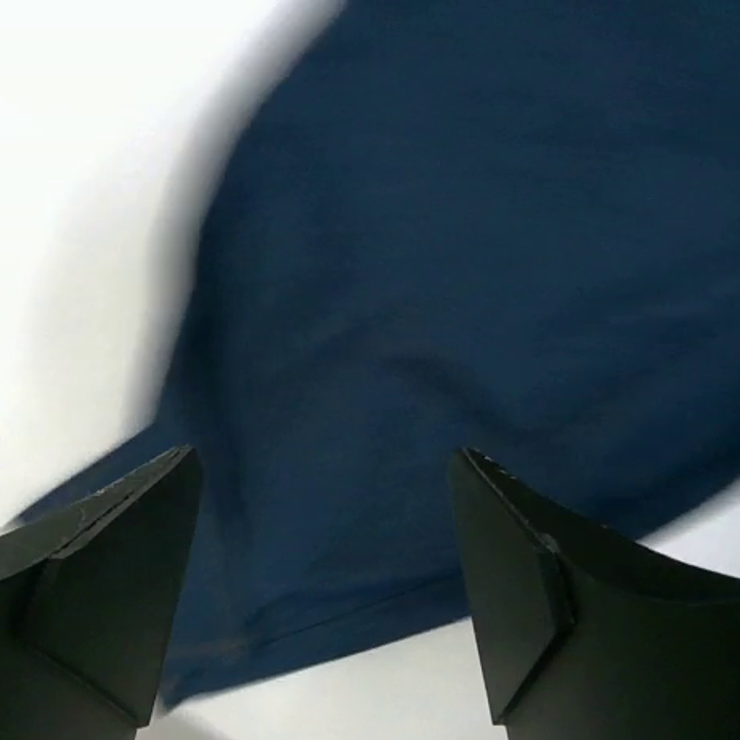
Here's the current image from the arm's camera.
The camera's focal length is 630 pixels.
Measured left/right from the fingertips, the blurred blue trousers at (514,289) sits 0.07 meters right.
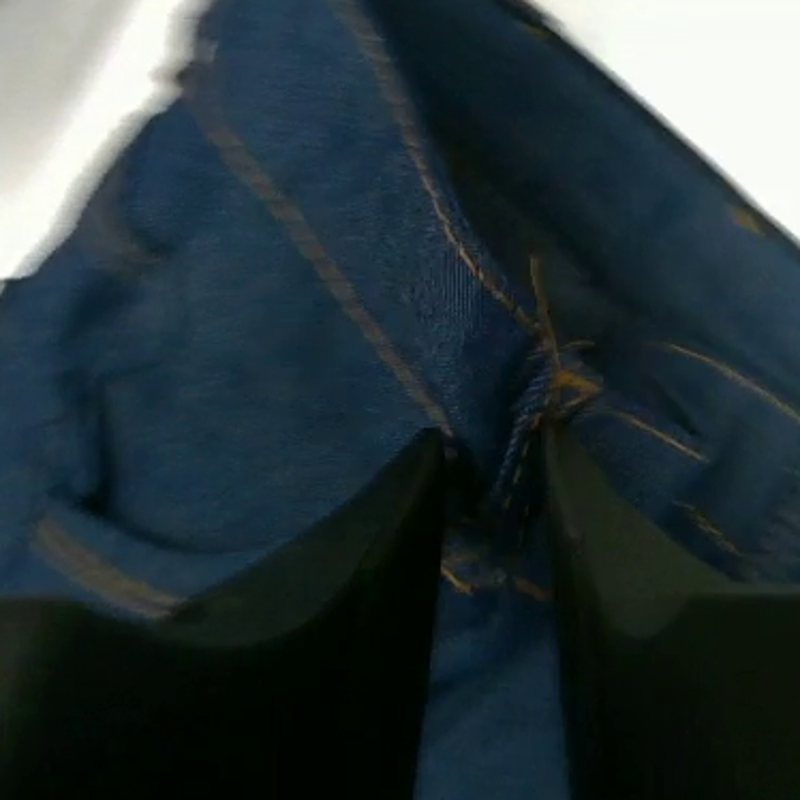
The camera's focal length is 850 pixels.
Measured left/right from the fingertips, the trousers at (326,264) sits 0.05 meters left.
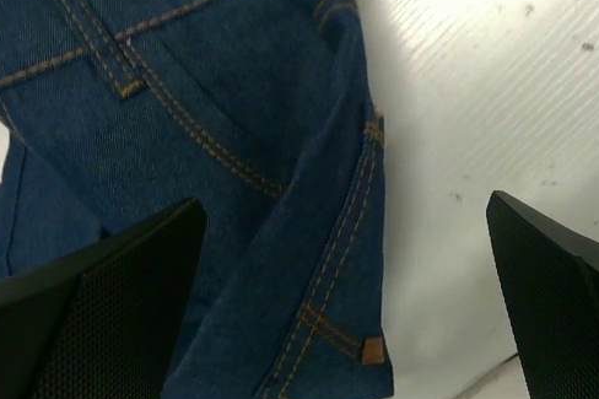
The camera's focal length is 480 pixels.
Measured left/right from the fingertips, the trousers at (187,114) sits 0.07 meters left.
